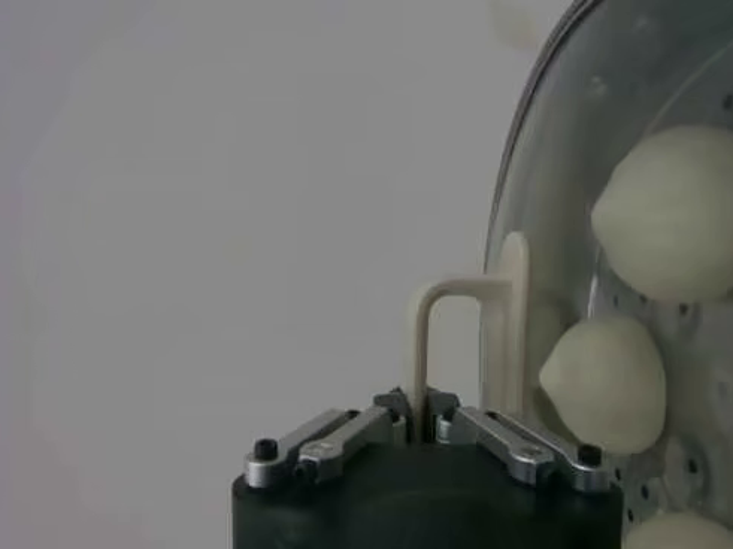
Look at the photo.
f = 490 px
The baozi seen at (x=680, y=209) and point (x=478, y=30) sit about 37.5 centimetres from each other.
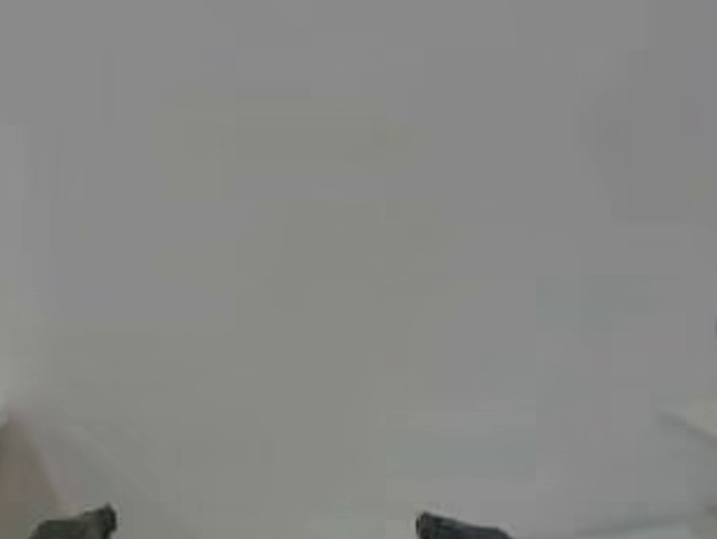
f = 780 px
Point (x=393, y=406) and point (x=657, y=60) sit about 34.5 centimetres from each other.
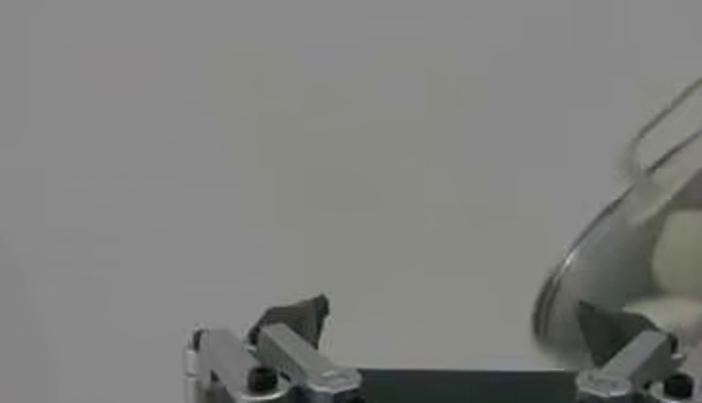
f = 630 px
Point (x=35, y=108) and point (x=578, y=290) sit about 53.9 centimetres from each other.
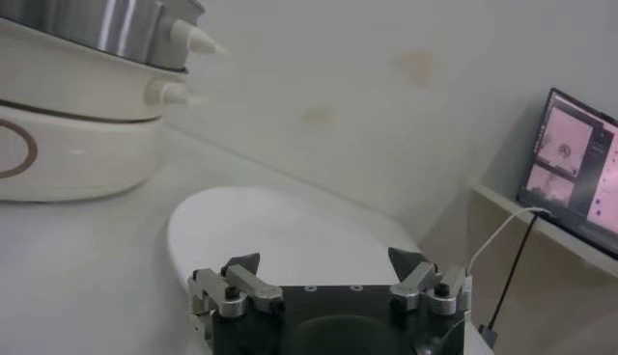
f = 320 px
The laptop seen at (x=579, y=164) and the steamer seen at (x=77, y=68) sit about 88.2 centimetres from each other.
